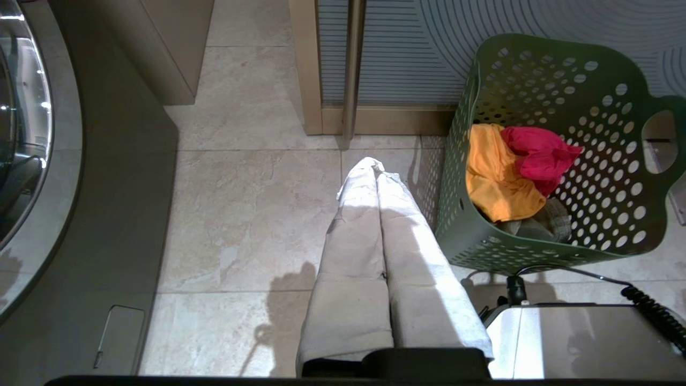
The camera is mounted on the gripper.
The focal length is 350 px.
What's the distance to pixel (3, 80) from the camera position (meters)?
0.398
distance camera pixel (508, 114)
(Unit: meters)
0.758
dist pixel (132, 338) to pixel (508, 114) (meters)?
0.881
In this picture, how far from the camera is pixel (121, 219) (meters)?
0.589
